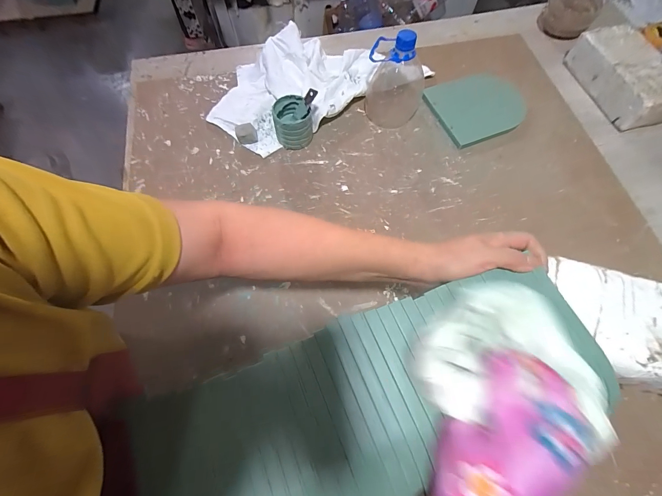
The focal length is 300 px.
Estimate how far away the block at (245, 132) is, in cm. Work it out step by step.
Edge pixels: (235, 136), (257, 132)
Physical size ≈ 3.8 cm
Size in the image = √((257 - 235)² + (136 - 132)²) = 22 px
Distance from the camera = focal length · physical size / size in the image = 300 · 3.8 / 22 = 51.8 cm
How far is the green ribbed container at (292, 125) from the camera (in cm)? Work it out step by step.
Edge pixels: (292, 94), (292, 150)
Physical size ≈ 9.6 cm
Size in the image = 150 - 94 = 56 px
Distance from the camera = focal length · physical size / size in the image = 300 · 9.6 / 56 = 51.4 cm
